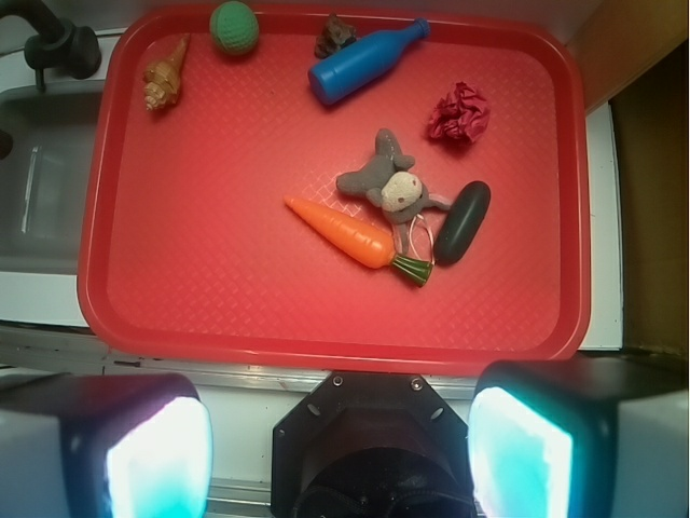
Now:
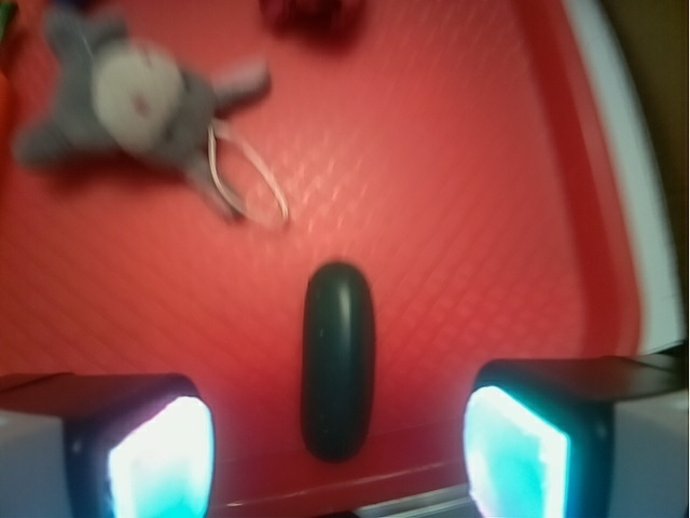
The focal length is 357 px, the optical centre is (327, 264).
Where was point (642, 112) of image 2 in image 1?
[626, 210]
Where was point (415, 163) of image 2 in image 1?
[488, 218]
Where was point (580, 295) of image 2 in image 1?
[564, 302]
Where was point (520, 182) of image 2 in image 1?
[541, 237]
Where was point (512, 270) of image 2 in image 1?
[528, 281]
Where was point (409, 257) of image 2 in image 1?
[476, 263]
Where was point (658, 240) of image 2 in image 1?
[620, 283]
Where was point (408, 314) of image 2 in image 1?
[470, 291]
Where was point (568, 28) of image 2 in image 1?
[584, 161]
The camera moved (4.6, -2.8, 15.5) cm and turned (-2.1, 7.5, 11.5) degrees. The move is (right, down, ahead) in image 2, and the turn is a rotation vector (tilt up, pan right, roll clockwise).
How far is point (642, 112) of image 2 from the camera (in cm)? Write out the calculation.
Same point in image 1: (626, 210)
Lens distortion: too large to triangulate
Estimated depth ≈ 16.0 cm
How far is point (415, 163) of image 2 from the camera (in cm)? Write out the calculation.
Same point in image 1: (488, 218)
Lens distortion: small
Without the rotation = (488, 218) rotated by (2.1, -7.5, -11.5) degrees = (423, 182)
Parallax in y = 182 - 163 = 19 px
Pixels from centre = 182 - 264 = -82 px
Depth = (focal length · move down - pixels from centre · move ahead) / parallax = (357 · (-2.8) - (-82) · 15.5) / 19 = (-999.6 - (-1271)) / 19 = 271.4 / 19 = 14.3 cm
